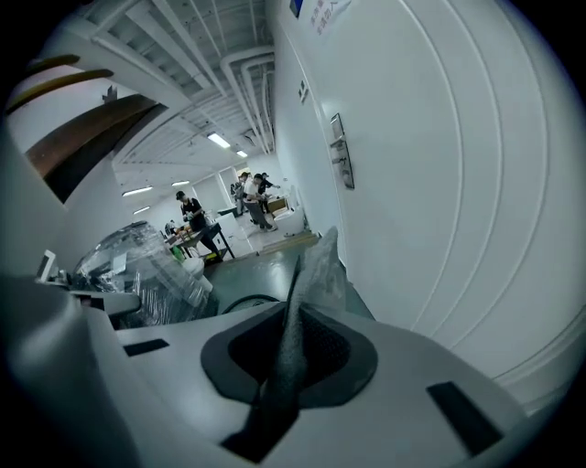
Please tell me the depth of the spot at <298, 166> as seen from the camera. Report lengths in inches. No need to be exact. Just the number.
70
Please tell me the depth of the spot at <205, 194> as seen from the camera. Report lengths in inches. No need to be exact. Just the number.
167
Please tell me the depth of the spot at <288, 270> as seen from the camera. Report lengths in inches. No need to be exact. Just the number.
59
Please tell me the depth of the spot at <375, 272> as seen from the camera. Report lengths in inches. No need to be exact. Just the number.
25
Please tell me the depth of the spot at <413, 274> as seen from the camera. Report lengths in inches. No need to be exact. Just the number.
14
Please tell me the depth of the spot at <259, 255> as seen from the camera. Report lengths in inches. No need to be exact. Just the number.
79
